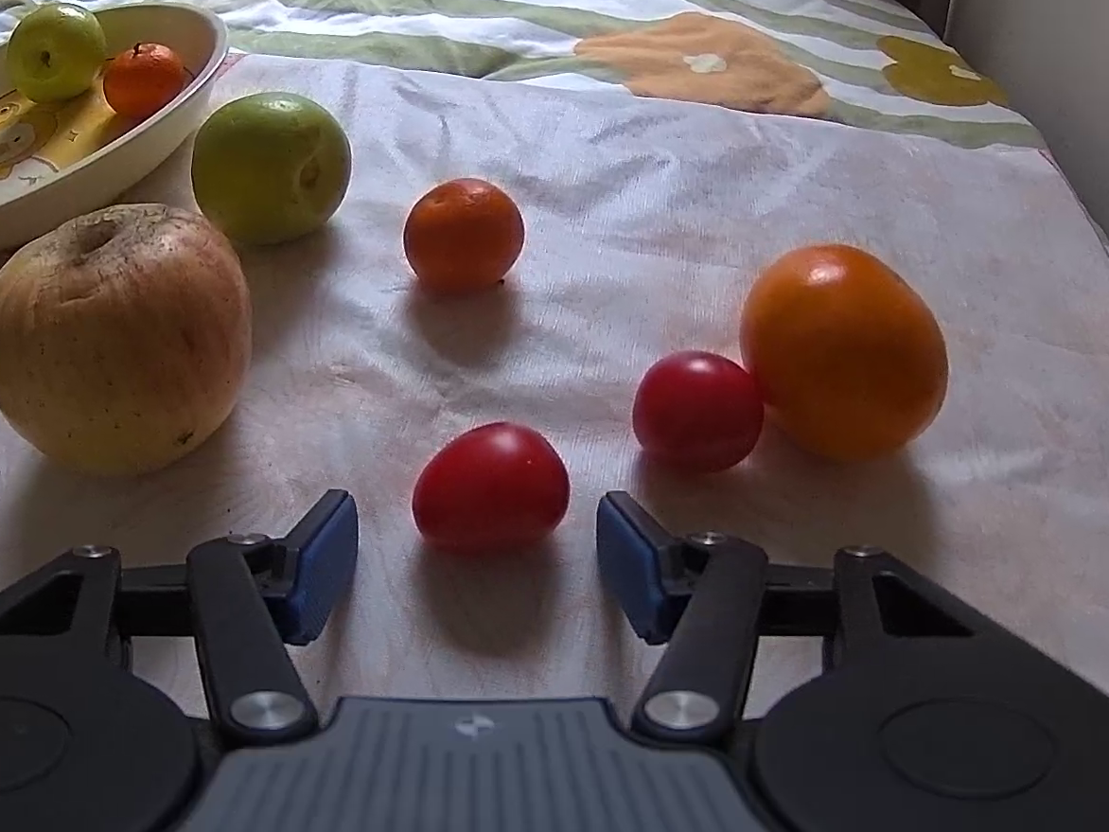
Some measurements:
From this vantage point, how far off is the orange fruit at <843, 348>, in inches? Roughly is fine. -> 6in
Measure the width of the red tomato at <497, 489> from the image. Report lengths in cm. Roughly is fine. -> 3cm
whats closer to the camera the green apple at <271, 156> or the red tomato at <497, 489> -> the red tomato
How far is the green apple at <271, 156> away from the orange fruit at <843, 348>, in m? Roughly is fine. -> 0.17m
